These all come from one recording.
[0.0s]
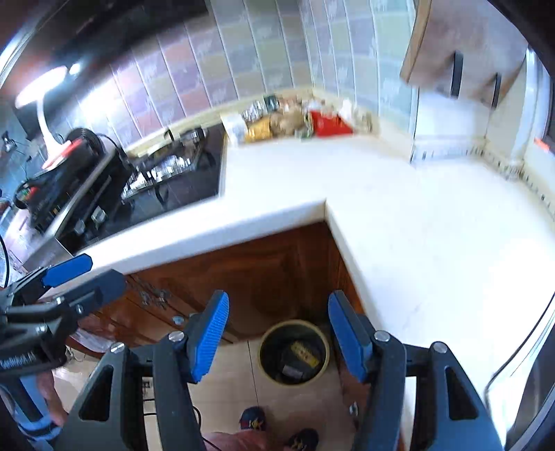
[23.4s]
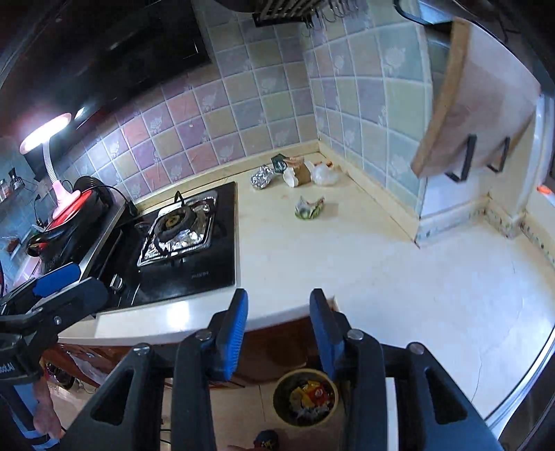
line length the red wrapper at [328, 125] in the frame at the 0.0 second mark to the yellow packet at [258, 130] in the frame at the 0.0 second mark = 15.0 centimeters
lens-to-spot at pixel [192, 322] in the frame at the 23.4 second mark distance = 32.3 centimeters
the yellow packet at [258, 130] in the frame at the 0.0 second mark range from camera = 42.0 centimeters
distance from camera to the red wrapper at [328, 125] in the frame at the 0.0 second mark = 38.8 centimeters
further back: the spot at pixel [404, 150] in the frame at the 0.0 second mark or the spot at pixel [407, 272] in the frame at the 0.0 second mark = the spot at pixel [404, 150] in the frame at the 0.0 second mark
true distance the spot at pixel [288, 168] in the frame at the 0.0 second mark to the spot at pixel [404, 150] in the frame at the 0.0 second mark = 21.9 centimeters
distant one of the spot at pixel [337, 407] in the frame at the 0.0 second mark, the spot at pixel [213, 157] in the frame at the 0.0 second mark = the spot at pixel [337, 407] in the frame at the 0.0 second mark
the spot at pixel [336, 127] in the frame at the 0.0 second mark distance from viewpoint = 38.7 centimeters
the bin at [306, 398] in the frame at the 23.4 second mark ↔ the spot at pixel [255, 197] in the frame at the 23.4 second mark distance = 81.9 centimeters
